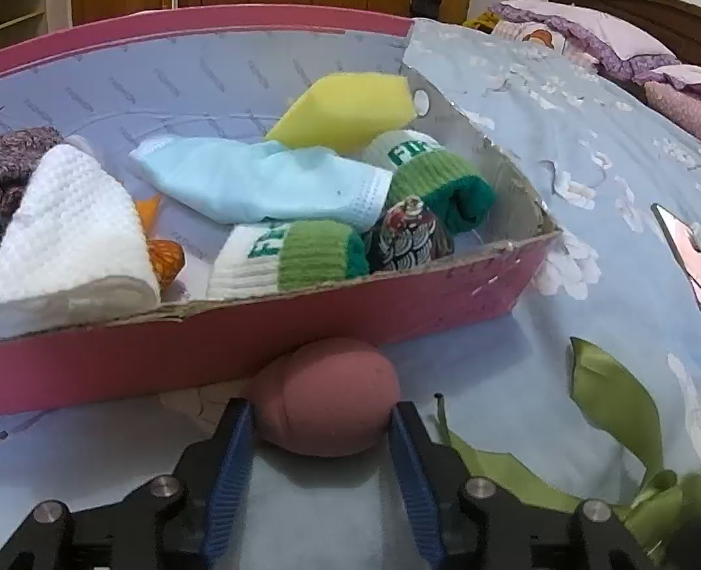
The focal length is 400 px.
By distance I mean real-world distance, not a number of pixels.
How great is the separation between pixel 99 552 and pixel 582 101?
3.107 feet

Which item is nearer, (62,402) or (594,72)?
(62,402)

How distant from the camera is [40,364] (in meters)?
0.09

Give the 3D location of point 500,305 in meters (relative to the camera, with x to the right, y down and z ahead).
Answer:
(0.066, 0.008, 0.167)

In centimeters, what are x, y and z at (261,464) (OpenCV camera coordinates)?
(-2.8, 5.8, 11.7)

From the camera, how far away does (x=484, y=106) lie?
0.42m

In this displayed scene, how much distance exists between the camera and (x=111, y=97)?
0.594 ft

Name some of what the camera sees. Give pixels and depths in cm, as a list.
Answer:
- yellow sponge (341,109): 16.6 cm
- pink cardboard box (204,358): 11.3 cm
- dusty-pink egg-shaped sponge (328,404): 10.7 cm

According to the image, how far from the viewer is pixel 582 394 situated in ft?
0.48

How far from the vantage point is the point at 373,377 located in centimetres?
11.4

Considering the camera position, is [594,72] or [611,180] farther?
[594,72]

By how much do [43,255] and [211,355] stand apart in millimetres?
58

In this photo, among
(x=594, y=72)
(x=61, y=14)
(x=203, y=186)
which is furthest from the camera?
(x=61, y=14)

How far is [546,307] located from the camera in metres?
0.17

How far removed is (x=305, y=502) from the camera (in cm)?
11.1

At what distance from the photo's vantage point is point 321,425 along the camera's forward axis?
0.11 meters

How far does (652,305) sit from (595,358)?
117mm

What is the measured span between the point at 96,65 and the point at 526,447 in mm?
276
